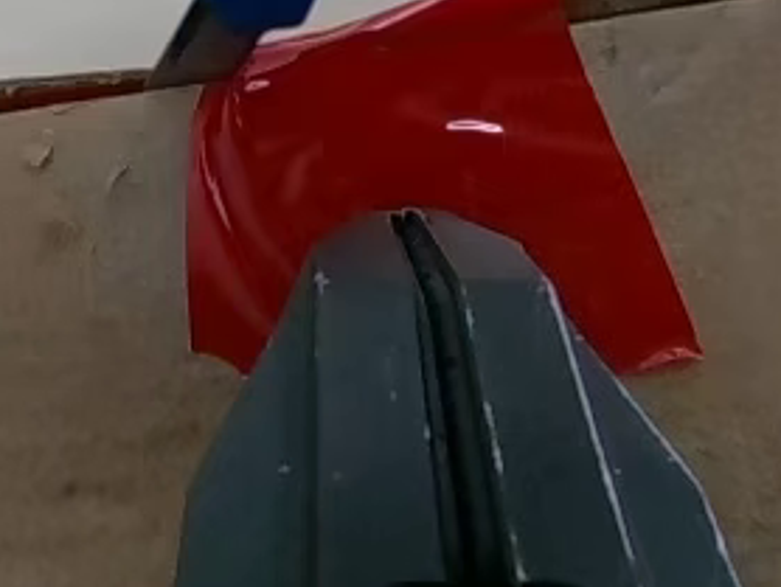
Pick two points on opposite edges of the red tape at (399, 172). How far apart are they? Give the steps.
Actual size ≈ 4.4 cm
Edges: (191, 174), (626, 171)
Size in pixels = √((626 - 191)² + (174 - 171)²) = 435 px
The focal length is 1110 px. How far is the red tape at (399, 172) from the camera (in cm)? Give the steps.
Distance from the camera = focal length × actual size / size in pixels = 1110 × 4.4 / 435 = 11.2 cm
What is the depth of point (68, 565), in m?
0.090
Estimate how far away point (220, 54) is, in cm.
12.4
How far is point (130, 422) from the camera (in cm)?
9.8
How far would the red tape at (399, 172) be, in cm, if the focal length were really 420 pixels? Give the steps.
Distance from the camera = focal length × actual size / size in pixels = 420 × 4.4 / 435 = 4.2 cm
